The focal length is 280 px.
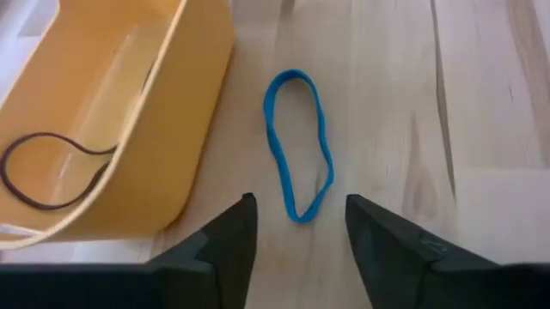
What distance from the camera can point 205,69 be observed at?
0.416 ft

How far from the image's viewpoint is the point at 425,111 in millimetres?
128

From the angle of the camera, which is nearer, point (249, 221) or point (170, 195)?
point (249, 221)

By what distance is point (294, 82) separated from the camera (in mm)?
150

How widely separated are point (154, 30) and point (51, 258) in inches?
5.74

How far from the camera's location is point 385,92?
13.6 cm

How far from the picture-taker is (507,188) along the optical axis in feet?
0.358

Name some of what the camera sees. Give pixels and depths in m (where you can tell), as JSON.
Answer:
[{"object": "bright blue rubber band", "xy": [298, 142]}, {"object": "yellow basket", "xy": [185, 129], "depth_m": 0.115}, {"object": "counter", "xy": [481, 129], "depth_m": 0.120}]

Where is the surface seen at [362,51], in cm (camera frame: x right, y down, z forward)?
(4.5, -5.6, 14.8)

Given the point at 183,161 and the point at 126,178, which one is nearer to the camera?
the point at 126,178

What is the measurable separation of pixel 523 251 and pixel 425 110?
0.066 m

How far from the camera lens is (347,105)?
13.8 centimetres

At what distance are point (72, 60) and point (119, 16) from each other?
4.2cm

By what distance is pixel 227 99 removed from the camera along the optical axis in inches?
6.09

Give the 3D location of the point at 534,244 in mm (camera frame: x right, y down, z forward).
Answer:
(93, 32, 100)

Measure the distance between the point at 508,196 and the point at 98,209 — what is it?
14.5 cm

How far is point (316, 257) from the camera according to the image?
114mm

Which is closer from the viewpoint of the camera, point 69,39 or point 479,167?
point 479,167
